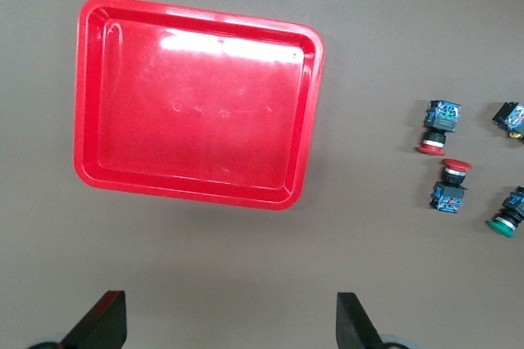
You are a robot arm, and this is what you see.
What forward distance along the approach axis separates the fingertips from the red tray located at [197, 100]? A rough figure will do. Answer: About 0.37 meters.
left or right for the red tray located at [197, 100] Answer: Left.
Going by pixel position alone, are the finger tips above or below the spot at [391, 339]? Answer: Above.
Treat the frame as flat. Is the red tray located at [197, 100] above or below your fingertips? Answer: Above.
